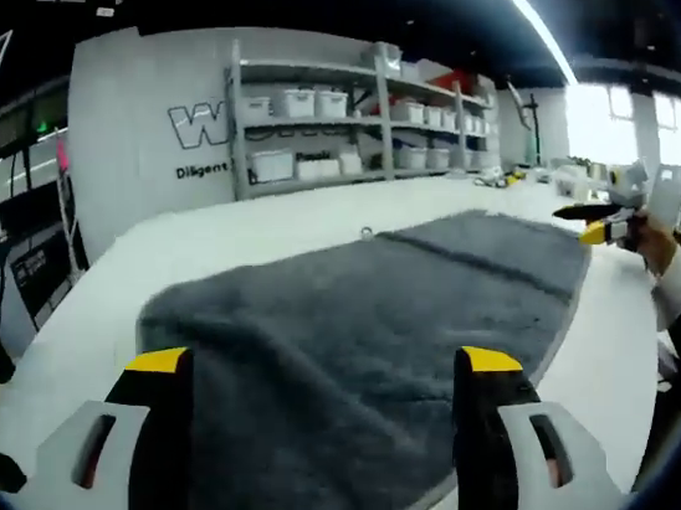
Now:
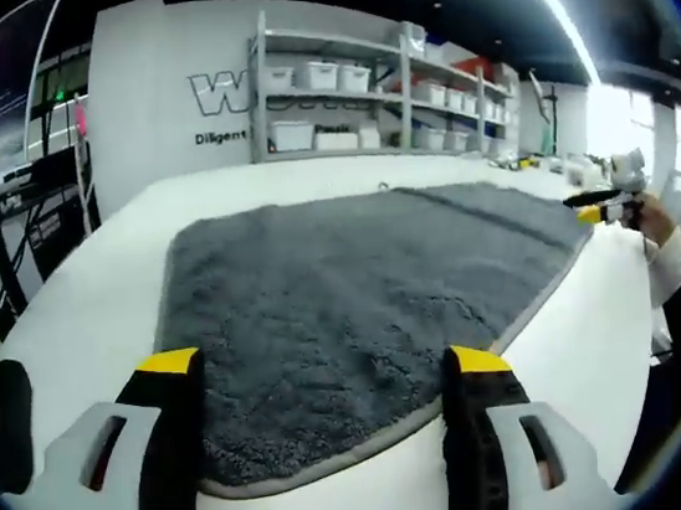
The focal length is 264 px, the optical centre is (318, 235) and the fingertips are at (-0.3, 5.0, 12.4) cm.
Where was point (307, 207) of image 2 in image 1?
[284, 266]
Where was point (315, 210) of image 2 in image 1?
[292, 269]
